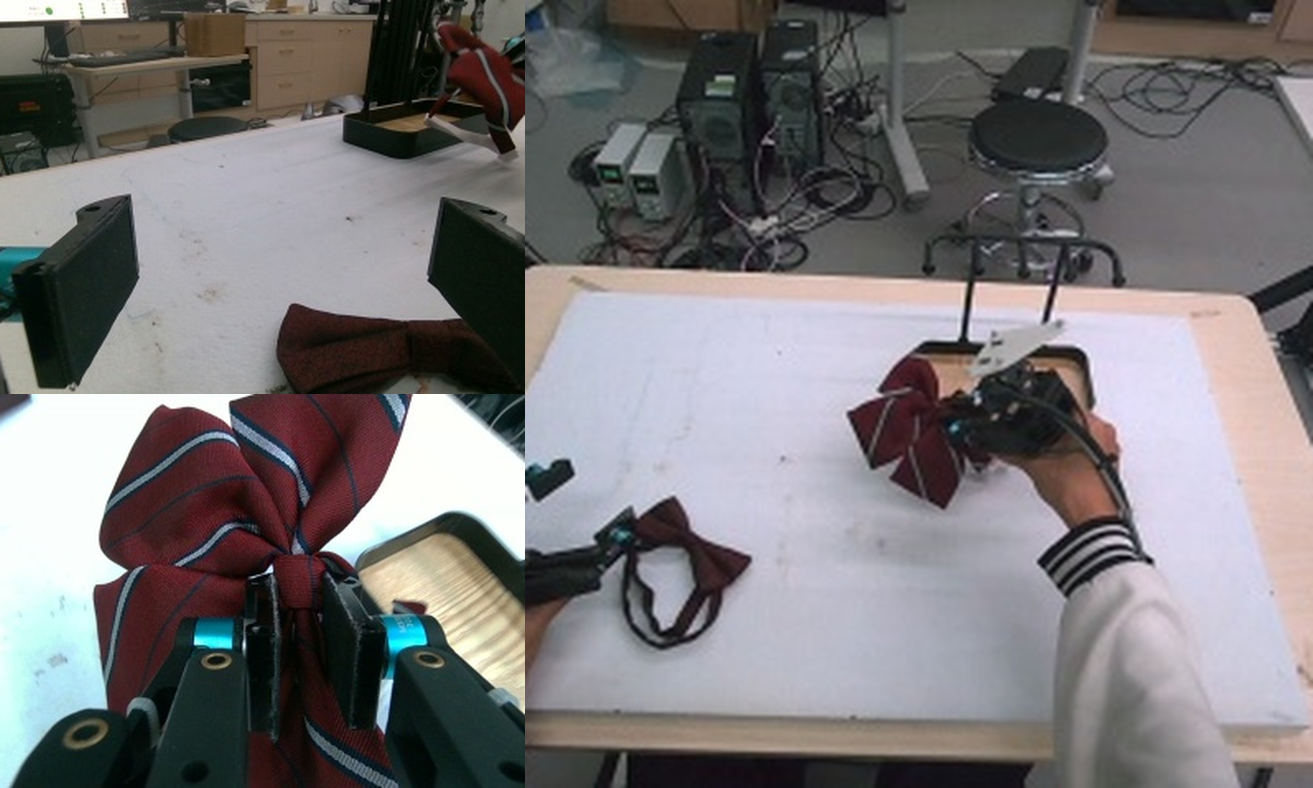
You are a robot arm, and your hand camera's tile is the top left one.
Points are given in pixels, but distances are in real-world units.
The distance separating the spot at 52,193 and the spot at 206,72 is roughly 255.3 cm.
Of the spot at 314,245 and the spot at 110,68, the camera is closer to the spot at 314,245.
The camera sees the spot at 52,193 at a depth of 31.8 cm.
